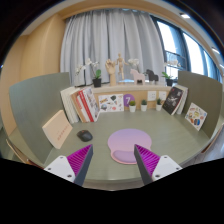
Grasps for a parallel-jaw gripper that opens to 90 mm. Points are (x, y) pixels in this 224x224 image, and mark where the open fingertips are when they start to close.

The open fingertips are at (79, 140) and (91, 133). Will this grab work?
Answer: Yes

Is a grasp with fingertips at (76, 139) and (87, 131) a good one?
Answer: Yes

